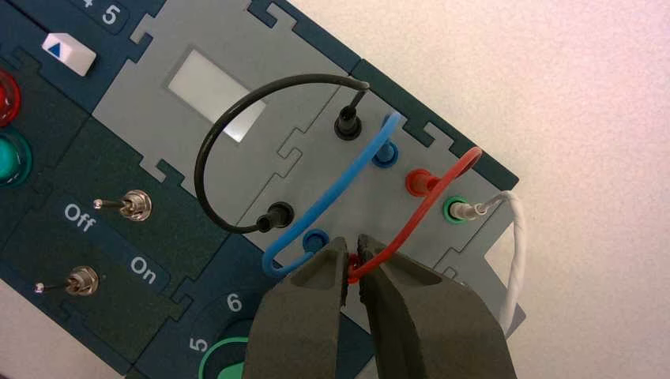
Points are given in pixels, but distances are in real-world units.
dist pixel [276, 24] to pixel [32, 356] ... 13.5 inches
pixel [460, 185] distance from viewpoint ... 6.5 inches
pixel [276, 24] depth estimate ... 6.6 inches
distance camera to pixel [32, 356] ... 11.3 inches
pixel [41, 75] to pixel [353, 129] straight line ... 6.7 inches
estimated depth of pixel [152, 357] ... 7.3 inches
